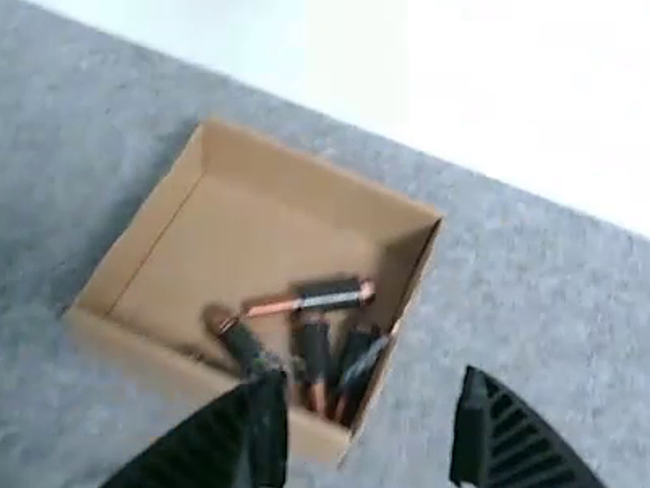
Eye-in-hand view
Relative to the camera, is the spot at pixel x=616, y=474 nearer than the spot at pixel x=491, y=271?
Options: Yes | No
Yes
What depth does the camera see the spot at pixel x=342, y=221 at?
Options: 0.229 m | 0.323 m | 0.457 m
0.457 m
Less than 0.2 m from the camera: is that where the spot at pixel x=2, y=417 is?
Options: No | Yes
No
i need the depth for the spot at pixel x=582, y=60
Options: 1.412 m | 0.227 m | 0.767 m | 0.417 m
0.417 m
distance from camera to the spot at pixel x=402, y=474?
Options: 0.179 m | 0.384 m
0.384 m
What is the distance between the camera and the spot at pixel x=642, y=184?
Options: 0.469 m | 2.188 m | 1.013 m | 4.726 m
0.469 m
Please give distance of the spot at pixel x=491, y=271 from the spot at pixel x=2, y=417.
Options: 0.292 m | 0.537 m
0.292 m
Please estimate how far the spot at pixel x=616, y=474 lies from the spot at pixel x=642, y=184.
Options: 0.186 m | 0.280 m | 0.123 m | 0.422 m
0.186 m
